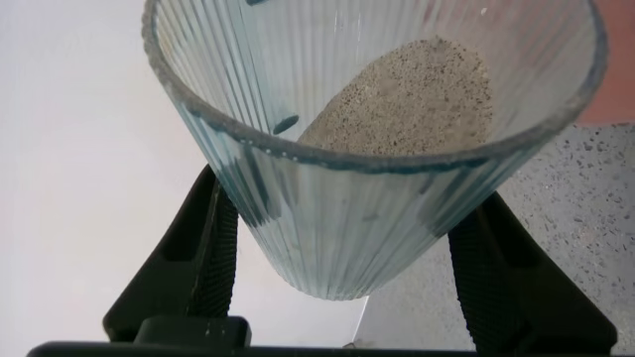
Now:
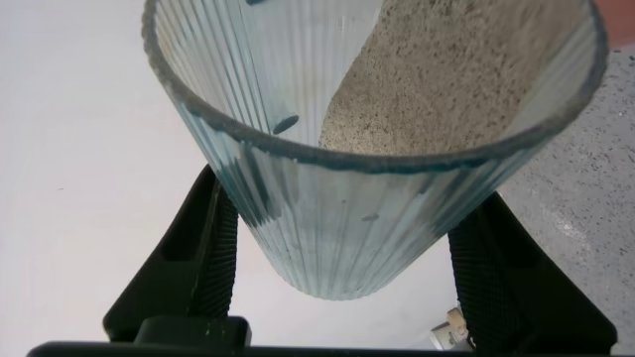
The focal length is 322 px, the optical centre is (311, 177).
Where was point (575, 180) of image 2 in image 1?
hidden
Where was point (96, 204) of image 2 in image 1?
out of view
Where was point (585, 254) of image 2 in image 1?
hidden
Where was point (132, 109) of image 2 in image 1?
[61, 58]
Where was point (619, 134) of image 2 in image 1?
[543, 204]
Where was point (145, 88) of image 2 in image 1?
[86, 39]
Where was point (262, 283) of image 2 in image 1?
hidden
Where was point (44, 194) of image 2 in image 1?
out of view
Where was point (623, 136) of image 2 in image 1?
[546, 207]
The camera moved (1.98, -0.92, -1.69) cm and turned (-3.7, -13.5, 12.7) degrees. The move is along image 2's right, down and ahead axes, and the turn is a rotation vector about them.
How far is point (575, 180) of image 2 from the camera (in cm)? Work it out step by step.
In image 1: hidden, so can't triangulate
Depth by eye ~ 25.1 cm
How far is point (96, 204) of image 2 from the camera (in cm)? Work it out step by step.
In image 1: out of view, so can't triangulate
Depth by eye ~ 39.6 cm
